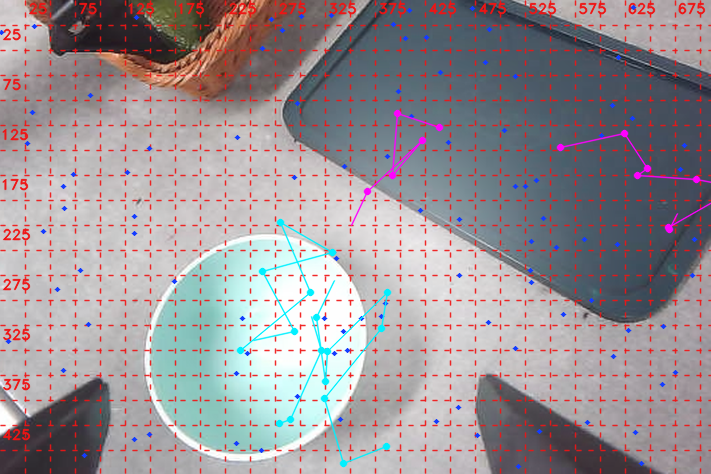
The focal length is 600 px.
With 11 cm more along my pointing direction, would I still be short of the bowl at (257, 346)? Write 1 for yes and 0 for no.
1
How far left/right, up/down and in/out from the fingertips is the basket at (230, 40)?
left by 4.1 cm, then up by 5.7 cm, then forward by 31.8 cm
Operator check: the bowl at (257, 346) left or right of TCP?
left
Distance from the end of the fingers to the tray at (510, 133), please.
31.0 cm
